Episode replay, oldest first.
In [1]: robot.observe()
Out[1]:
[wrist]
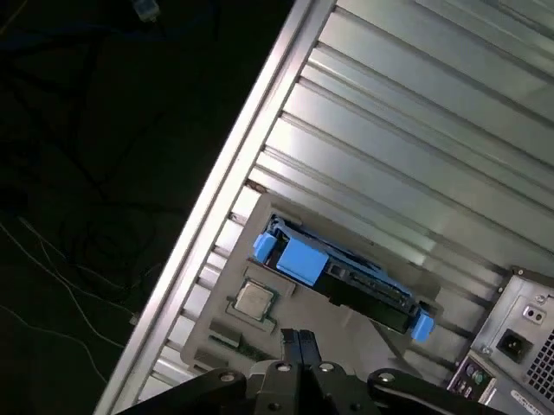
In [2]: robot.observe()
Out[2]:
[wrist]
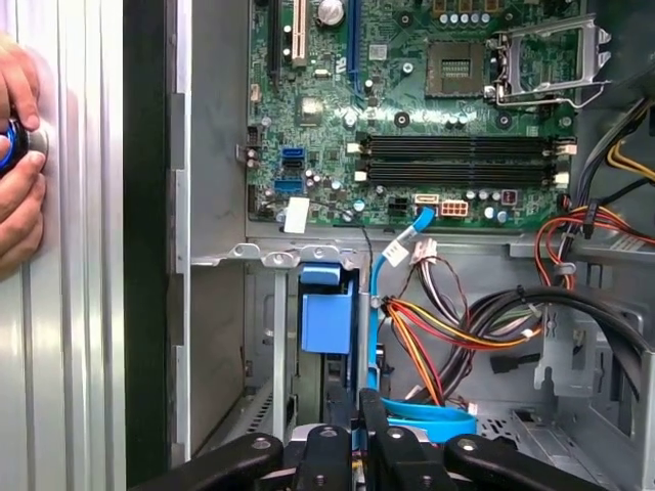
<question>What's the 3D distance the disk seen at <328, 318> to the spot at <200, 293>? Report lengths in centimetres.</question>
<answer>10.2</answer>
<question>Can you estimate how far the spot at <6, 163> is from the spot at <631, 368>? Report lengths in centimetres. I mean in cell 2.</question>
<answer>46.2</answer>
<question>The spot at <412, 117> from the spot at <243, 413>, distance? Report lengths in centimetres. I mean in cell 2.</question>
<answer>25.4</answer>
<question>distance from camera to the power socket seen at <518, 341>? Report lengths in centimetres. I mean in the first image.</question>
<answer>33.2</answer>
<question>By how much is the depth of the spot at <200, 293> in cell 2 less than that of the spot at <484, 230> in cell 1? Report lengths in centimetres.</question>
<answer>12.0</answer>
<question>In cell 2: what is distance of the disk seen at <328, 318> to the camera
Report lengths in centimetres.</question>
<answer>18.2</answer>
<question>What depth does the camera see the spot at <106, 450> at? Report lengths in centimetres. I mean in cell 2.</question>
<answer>37.6</answer>
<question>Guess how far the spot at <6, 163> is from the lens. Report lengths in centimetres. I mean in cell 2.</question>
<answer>33.2</answer>
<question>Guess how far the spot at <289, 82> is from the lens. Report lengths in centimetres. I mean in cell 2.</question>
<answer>32.1</answer>
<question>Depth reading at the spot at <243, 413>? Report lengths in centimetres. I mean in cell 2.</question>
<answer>28.4</answer>
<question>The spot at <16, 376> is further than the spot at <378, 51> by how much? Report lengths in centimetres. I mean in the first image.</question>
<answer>92.7</answer>
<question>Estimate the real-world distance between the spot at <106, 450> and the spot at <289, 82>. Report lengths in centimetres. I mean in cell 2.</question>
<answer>37.1</answer>
